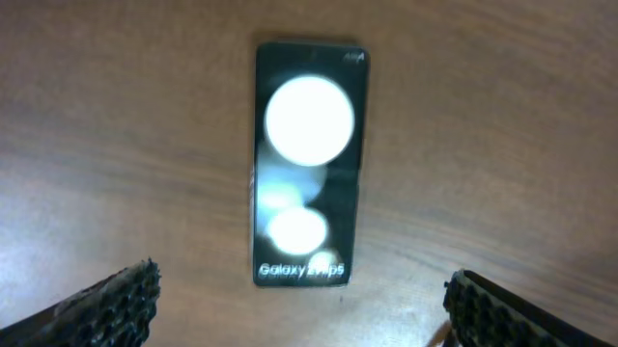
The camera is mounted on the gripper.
Query: Whats the length of the phone at (308, 165)
Result: 16.8 centimetres
Query: How broad is the phone at (308, 165)?
Result: 7.3 centimetres
